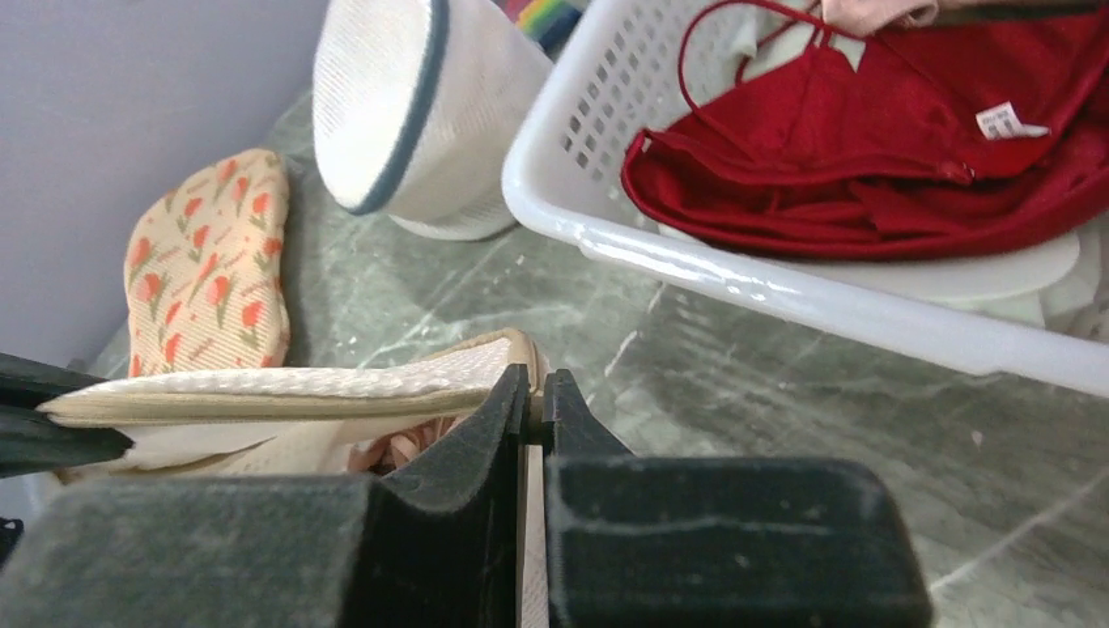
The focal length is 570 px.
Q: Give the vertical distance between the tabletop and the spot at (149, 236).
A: approximately 5.3 cm
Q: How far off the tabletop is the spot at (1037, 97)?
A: approximately 3.5 cm
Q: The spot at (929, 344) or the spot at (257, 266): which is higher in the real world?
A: the spot at (929, 344)
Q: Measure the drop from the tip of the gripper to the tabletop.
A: approximately 15.6 cm
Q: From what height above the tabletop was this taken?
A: approximately 28.3 cm
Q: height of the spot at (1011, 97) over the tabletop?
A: approximately 3.5 cm
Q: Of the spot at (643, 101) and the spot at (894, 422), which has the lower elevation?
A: the spot at (894, 422)
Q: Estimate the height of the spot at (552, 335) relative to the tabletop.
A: approximately 0.0 cm
